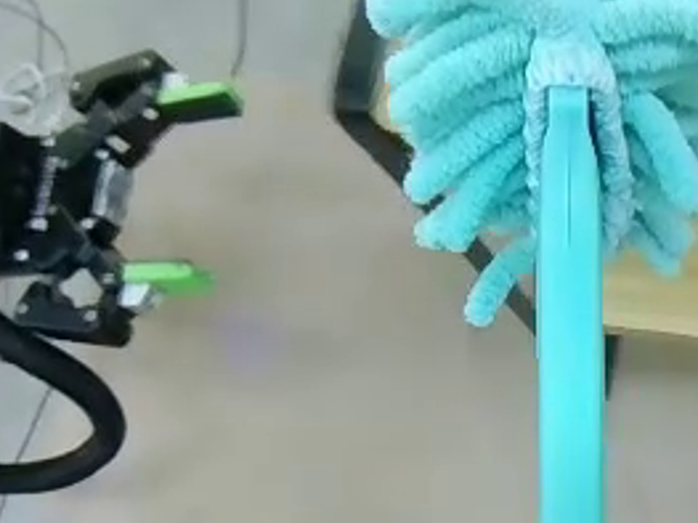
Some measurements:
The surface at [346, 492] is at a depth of 23.4 inches.
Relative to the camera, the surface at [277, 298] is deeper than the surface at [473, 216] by 19.8 inches.
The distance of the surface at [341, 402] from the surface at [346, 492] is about 2.3 inches.
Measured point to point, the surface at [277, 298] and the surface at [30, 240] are 8.6 inches apart.
